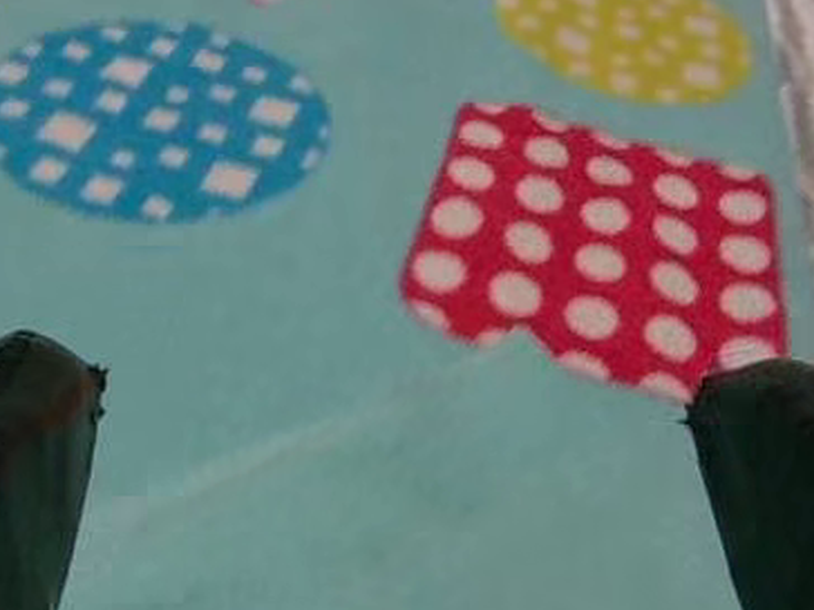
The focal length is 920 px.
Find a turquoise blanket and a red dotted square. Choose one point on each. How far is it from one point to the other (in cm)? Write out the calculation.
Turquoise blanket: at (363, 130), depth ≈ 36.4 cm
Red dotted square: at (622, 251), depth ≈ 33.8 cm
Offset in the image plane ≈ 10.7 cm
Depth offset = 36.4 - 33.8 = 2.6 cm
Distance = sqrt(offset in the image plane^2 + depth offset^2) = sqrt(10.7^2 + 2.6^2) = 11.0 cm
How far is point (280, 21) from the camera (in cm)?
41.2
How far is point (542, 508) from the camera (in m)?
0.252
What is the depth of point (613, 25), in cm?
45.4
